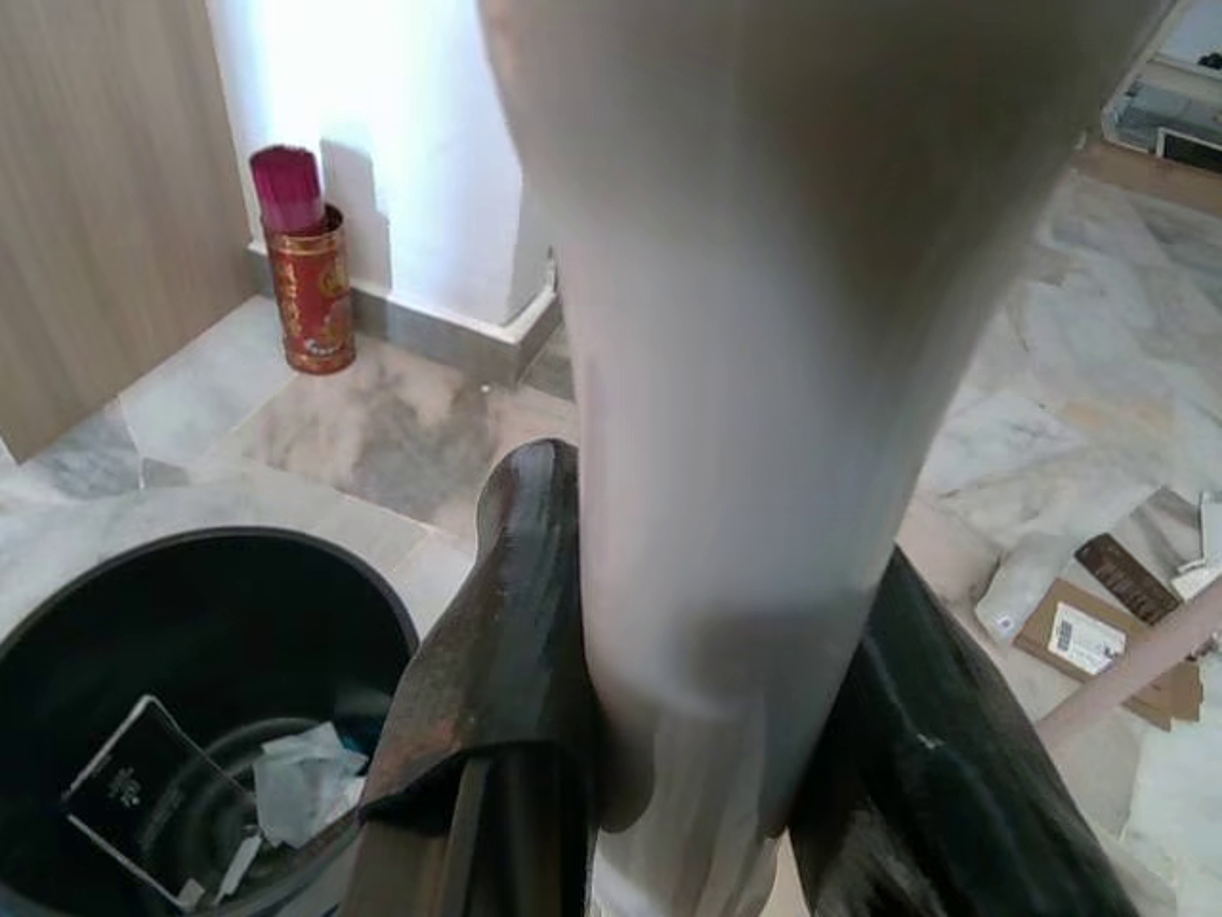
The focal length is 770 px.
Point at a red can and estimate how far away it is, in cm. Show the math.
Pixel: (308, 262)
Edge pixels: (275, 294), (348, 287)
Size in pixels = √((348 - 275)² + (294 - 287)²) = 73 px
Actual size ≈ 9.4 cm
Distance from the camera = focal length · actual size / size in pixels = 770 · 9.4 / 73 = 99.2 cm
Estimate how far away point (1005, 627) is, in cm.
101.7
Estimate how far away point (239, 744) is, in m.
0.732
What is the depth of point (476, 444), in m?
1.094
